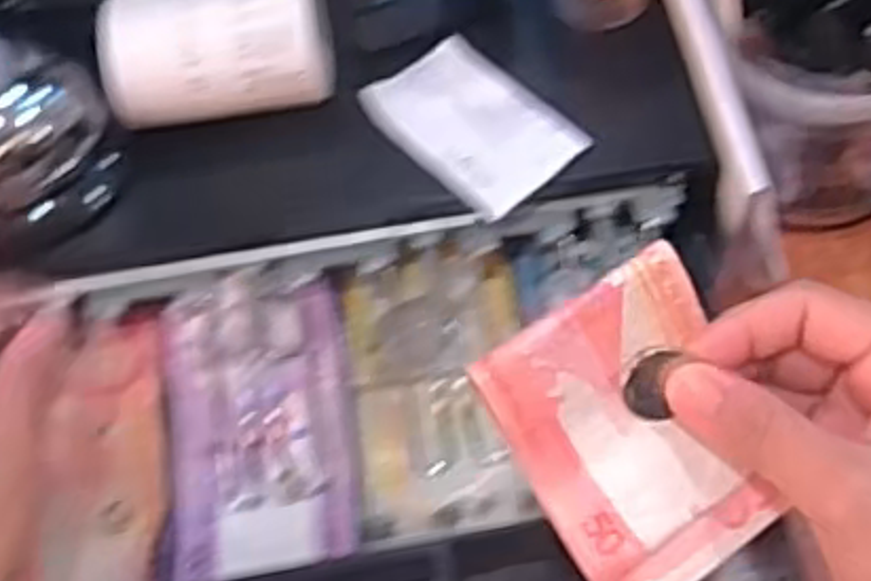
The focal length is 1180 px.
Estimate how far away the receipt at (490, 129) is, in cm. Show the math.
Edges: (402, 68), (545, 188)
Real size ≈ 7.7 cm
Apparent size = √((545 − 402)² + (188 − 68)²) = 187 px
Distance = focal length × real size / apparent size = 1180 × 7.7 / 187 = 48.6 cm
